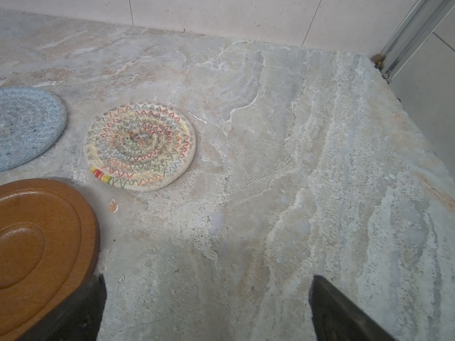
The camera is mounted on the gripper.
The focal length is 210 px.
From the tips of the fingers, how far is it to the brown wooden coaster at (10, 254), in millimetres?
141mm
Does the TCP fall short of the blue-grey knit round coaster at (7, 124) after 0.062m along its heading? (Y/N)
Y
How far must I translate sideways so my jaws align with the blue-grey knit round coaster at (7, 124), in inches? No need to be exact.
Left 8in
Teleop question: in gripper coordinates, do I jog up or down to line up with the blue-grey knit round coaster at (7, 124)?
Up
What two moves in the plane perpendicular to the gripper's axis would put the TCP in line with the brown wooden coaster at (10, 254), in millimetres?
Left 133mm, down 27mm
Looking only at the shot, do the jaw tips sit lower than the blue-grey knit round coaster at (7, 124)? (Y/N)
Y
